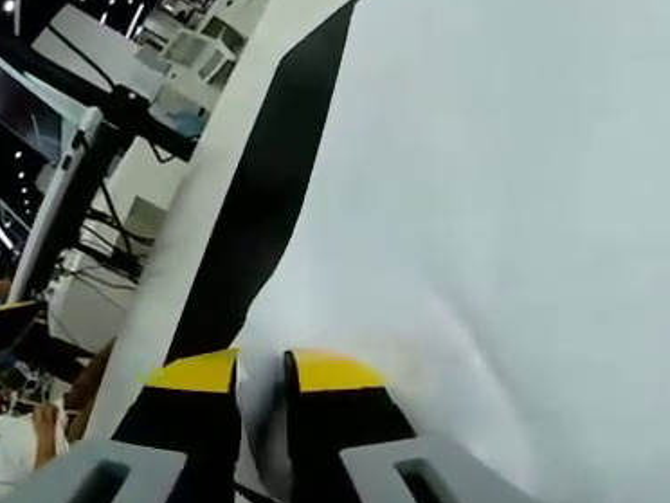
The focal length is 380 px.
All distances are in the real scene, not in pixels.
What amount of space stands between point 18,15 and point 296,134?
4492 millimetres

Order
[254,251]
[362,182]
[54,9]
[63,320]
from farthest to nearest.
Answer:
[54,9] → [63,320] → [254,251] → [362,182]

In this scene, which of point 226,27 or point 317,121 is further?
point 226,27

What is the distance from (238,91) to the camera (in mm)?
413

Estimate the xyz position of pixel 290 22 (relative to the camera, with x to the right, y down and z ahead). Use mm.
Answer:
(-42, -260, 378)

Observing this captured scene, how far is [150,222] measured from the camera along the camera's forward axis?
1648 mm

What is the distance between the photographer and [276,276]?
0.170m

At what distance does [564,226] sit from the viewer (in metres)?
0.077

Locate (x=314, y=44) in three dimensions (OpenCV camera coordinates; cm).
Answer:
(-1.1, -16.6, 27.6)

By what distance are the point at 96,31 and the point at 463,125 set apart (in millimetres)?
5059

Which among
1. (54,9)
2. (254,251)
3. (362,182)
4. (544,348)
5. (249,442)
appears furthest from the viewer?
(54,9)

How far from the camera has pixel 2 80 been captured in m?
0.263

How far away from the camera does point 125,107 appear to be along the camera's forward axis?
0.435 meters

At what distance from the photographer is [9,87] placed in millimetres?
274

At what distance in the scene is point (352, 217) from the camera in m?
0.146

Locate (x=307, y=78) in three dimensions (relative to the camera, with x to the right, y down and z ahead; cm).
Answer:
(-1.7, -12.3, 25.3)

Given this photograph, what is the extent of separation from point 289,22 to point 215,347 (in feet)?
1.221

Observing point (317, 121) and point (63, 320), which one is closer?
point (317, 121)

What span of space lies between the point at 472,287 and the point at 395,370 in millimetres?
30

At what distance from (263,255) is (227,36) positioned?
305.6 cm

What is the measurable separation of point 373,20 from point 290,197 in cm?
12.5

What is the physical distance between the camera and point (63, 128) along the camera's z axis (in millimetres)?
317

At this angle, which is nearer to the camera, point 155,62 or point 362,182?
point 362,182
